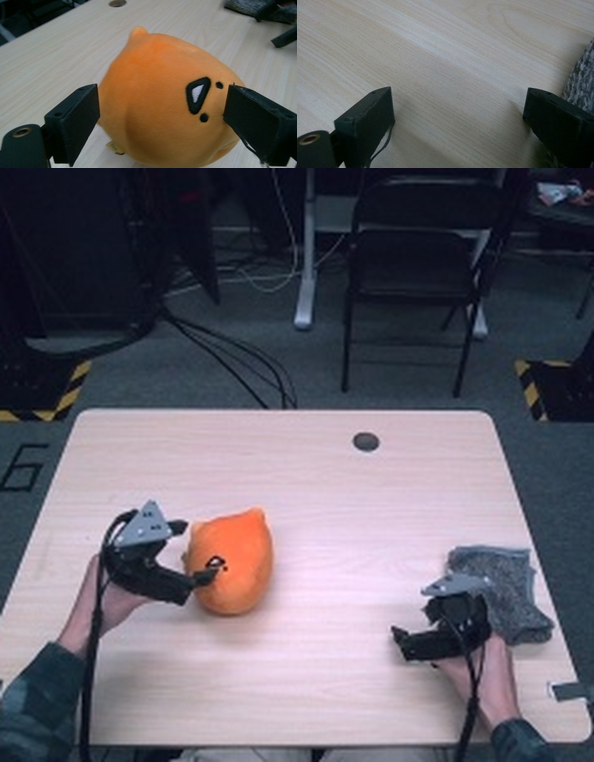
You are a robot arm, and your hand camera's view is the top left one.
Prompt: Is the surface at (204, 160) further away from the camera than the surface at (227, 62)? Write 1 for yes and 0 for no.
Response: 0

Prompt: I'd like the distance from the camera to the plush @ (165, 105). [cm] No need to be exact. Say it as you would aloud.
Response: nine centimetres

Prompt: In this photo, does the surface at (136, 124) lie less than 20 centimetres from the point the shot was taken from? Write 1 for yes and 0 for no.
Response: 1

